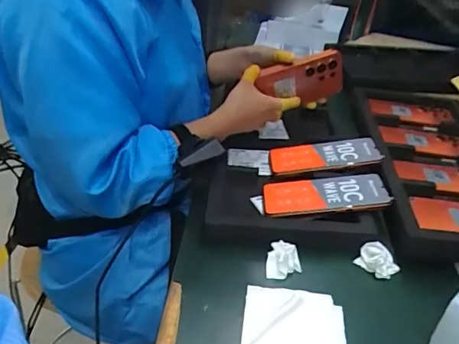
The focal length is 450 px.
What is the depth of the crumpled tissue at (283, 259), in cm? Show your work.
Edges: (281, 240), (281, 280)
Real span ≈ 4.9 cm
Span in pixels = 280 - 240 = 40 px
Distance = focal length · real span / span in pixels = 450 · 4.9 / 40 = 55.1 cm
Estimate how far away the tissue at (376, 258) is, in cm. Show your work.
Edges: (360, 247), (398, 272)
Real span ≈ 5.6 cm
Span in pixels = √((398 - 360)² + (272 - 247)²) = 45 px
Distance = focal length · real span / span in pixels = 450 · 5.6 / 45 = 56.0 cm
